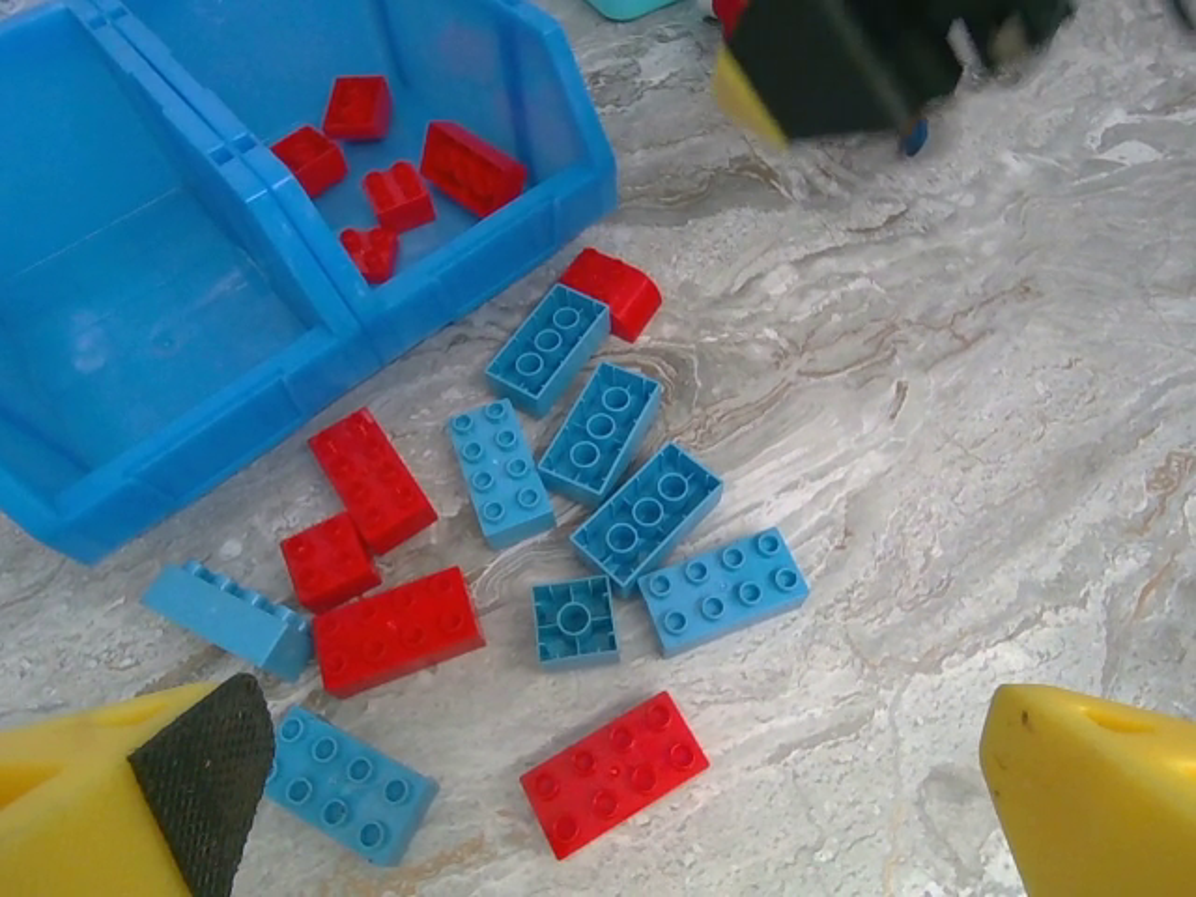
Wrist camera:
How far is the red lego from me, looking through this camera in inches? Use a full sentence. Looking through the camera, the red lego is about 10.5 inches away.
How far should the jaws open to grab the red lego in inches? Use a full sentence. Width-wise, the red lego comes in at 1.2 inches.
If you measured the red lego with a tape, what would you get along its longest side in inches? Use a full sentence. Physically, the red lego is about 2.5 inches in length.
